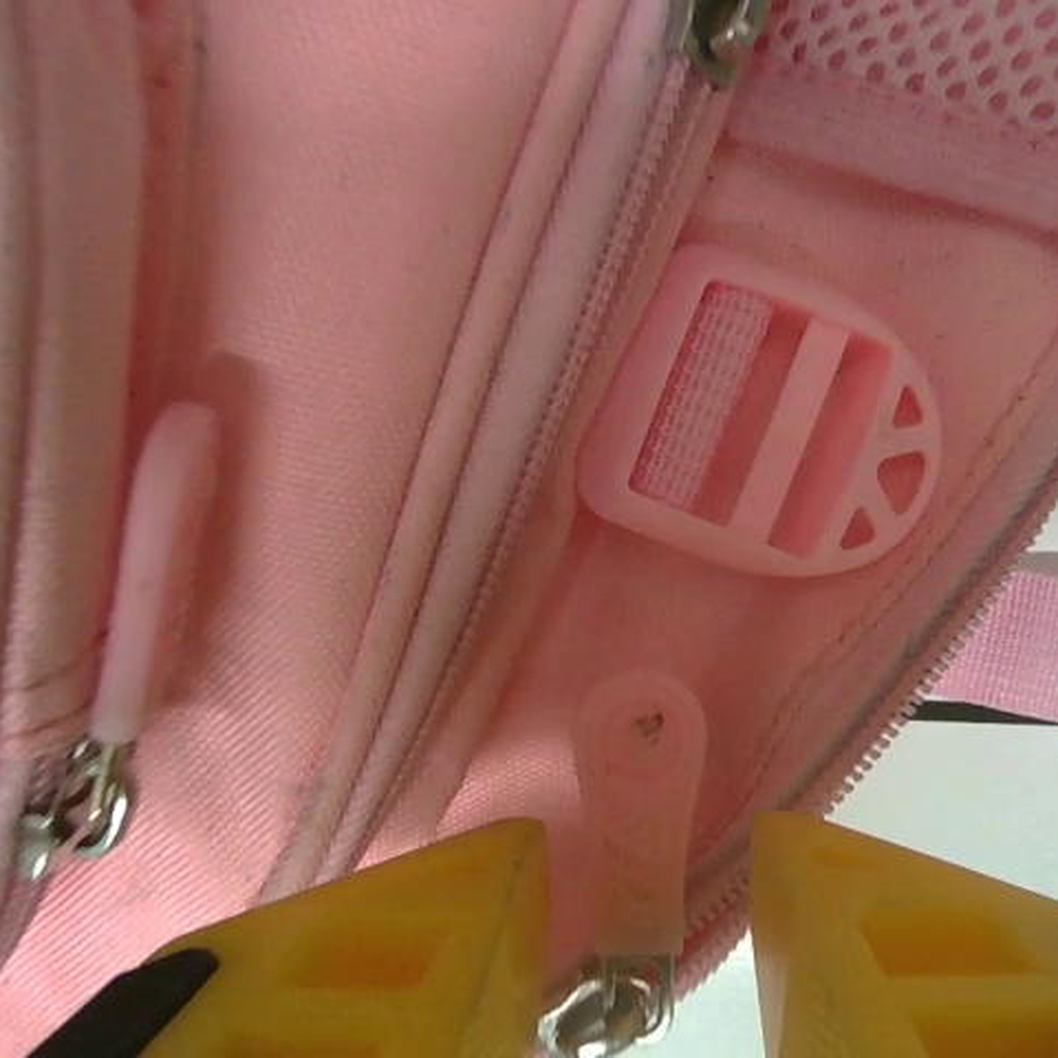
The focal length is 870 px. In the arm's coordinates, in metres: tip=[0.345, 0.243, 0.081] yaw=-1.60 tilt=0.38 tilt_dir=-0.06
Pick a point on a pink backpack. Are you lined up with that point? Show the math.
Pink backpack: pixel (530, 364)
Spot straight below the gripper: (649, 859)
Offset right in the image ≈ -0.011 m
Offset up in the image ≈ 0.053 m
Image right, in the arm's axes = (cos(yaw), sin(yaw)) = (cos(-1.60), sin(-1.60)) = (-0.029, -1.000)
Image up, in the arm's axes = (-sin(yaw), cos(yaw)) = (1.000, -0.029)
Move = offset right × image right + offset up × image up = -0.011 × (-0.029, -1.000) + 0.053 × (1.000, -0.029) = (0.053, 0.009) m
Goal = tip + move = (0.345, 0.243) + (0.053, 0.009) = (0.398, 0.252) m
Distance to move = √(0.053² + 0.009²) = 0.054 m
Lined up (within 0.02 m)? 0.054 ≥ 0.02, so no
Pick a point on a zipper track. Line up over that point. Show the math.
Zipper track: pixel (721, 924)
Spot straight below the gripper: (649, 859)
Offset right in the image ≈ 0.008 m
Offset up in the image ≈ -0.012 m
Image right, in the arm's axes = (cos(yaw), sin(yaw)) = (cos(-1.60), sin(-1.60)) = (-0.029, -1.000)
Image up, in the arm's axes = (-sin(yaw), cos(yaw)) = (1.000, -0.029)
Move = offset right × image right + offset up × image up = 0.008 × (-0.029, -1.000) + (-0.012) × (1.000, -0.029) = (-0.012, -0.008) m
Goal = tip + move = (0.345, 0.243) + (-0.012, -0.008) = (0.333, 0.235) m
Distance to move = √((-0.012)² + (-0.008)²) = 0.014 m
Lined up before the move (within 0.02 m)? 0.014 < 0.02, so yes
